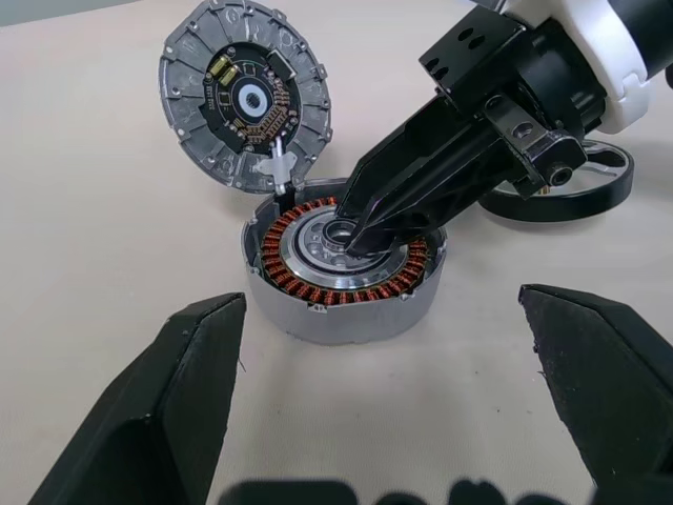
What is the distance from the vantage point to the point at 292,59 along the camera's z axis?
0.188m

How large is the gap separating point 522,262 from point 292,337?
11.1 cm

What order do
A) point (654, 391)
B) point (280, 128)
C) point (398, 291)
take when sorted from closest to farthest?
1. point (654, 391)
2. point (398, 291)
3. point (280, 128)

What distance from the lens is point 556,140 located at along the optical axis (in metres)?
0.113

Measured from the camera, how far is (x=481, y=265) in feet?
0.619

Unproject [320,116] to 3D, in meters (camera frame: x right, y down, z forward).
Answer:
(-0.008, -0.067, 0.200)

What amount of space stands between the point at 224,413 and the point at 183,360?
0.025 m

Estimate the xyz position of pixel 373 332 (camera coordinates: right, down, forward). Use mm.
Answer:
(14, 29, 155)

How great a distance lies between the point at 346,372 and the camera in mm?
148

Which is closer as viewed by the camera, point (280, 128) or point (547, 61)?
point (547, 61)

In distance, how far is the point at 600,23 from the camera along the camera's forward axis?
4.64 inches

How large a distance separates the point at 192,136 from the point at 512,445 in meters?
0.160

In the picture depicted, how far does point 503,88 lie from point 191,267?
5.78 inches

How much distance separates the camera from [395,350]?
0.156 metres

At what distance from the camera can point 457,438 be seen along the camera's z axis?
133 mm

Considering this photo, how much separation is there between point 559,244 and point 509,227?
0.081 feet

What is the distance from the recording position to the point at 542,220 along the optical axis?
0.200 meters

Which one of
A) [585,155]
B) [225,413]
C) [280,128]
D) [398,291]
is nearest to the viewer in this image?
[225,413]

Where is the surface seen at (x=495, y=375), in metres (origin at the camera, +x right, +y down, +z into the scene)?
(0.058, 0.044, 0.150)

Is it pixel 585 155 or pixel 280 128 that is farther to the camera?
pixel 280 128

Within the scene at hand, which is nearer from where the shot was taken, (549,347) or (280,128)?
(549,347)

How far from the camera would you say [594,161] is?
0.696 feet

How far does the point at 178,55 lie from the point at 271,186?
0.206ft
